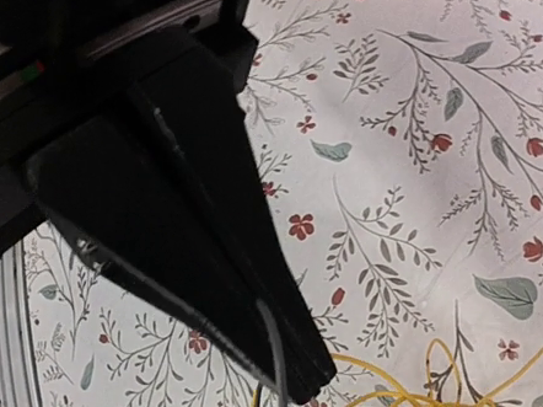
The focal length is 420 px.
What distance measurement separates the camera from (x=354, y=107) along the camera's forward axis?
0.835 ft

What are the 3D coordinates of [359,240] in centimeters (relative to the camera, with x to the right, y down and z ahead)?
(4.8, 2.0, 22.3)

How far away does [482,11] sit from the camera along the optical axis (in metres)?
0.233

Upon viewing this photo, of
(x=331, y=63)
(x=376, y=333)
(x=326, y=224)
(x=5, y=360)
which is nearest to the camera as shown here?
(x=376, y=333)

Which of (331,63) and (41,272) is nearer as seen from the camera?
(331,63)

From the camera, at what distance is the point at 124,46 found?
3.13 inches

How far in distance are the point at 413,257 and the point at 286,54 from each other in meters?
0.177

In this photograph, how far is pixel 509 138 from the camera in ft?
0.658

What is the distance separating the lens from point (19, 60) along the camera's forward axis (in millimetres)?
71

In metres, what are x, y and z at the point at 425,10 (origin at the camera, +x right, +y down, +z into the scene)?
(0.106, -0.133, 0.255)

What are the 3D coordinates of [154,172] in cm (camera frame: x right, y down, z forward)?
(-2.1, -0.6, 7.4)

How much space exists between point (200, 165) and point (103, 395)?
0.266 metres

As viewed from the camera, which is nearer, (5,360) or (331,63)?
(331,63)

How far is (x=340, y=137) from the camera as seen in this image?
25.2 centimetres

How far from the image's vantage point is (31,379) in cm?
31.6

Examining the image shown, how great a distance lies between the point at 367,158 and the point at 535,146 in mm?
96

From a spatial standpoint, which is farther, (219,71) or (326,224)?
(326,224)

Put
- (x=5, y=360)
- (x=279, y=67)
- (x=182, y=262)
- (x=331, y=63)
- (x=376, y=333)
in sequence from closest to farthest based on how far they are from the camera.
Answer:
(x=182, y=262) < (x=376, y=333) < (x=331, y=63) < (x=279, y=67) < (x=5, y=360)

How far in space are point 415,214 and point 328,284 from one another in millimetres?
60

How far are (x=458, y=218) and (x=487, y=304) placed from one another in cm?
4.6

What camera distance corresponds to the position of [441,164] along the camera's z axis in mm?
215

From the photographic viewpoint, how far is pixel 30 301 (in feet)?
1.160

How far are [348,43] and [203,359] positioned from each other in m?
0.230
